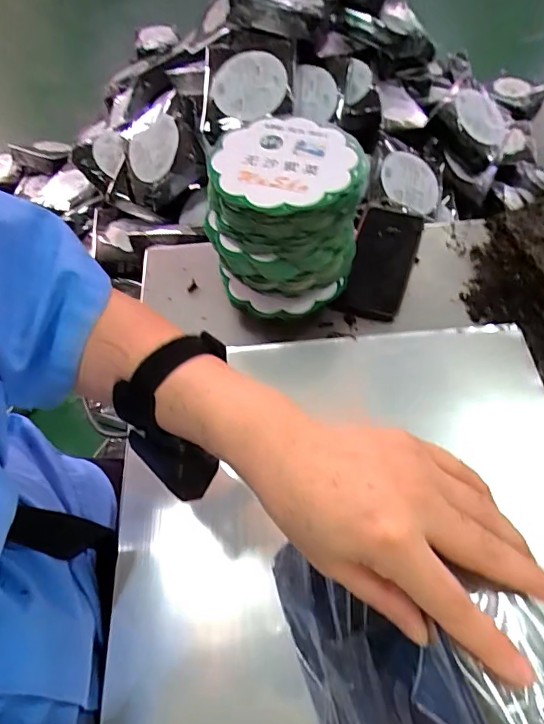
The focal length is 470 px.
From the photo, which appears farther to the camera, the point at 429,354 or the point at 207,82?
the point at 207,82

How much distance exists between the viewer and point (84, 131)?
5.777 ft

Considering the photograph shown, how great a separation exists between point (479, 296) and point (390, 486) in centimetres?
38.8

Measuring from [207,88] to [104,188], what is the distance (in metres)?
0.347

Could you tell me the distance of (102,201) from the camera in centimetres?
115.0

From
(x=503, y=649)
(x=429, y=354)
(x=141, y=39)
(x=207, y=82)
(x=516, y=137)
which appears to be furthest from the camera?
(x=141, y=39)

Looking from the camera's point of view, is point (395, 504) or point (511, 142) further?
point (511, 142)

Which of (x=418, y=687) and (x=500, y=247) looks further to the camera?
(x=500, y=247)

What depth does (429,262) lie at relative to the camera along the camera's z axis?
580mm

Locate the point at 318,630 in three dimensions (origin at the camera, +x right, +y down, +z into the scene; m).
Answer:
(0.031, 0.180, 0.314)

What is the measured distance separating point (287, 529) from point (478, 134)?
43.82 inches

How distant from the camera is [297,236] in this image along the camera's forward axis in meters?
0.420

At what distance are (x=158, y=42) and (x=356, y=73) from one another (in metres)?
1.260

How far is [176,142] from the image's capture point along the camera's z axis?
38.73 inches

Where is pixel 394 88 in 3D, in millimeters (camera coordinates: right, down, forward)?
(290, -650, 1112)

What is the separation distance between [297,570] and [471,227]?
0.465 metres

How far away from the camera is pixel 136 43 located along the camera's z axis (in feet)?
6.622

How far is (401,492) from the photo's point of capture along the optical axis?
0.218 m

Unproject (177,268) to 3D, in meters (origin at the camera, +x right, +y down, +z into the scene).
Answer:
(-0.118, -0.117, 0.585)

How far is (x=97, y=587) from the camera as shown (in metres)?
0.385

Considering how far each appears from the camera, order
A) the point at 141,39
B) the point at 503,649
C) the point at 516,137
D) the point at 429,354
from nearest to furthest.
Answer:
1. the point at 503,649
2. the point at 429,354
3. the point at 516,137
4. the point at 141,39

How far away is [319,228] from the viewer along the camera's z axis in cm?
41.8

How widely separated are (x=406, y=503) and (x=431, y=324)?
1.135ft
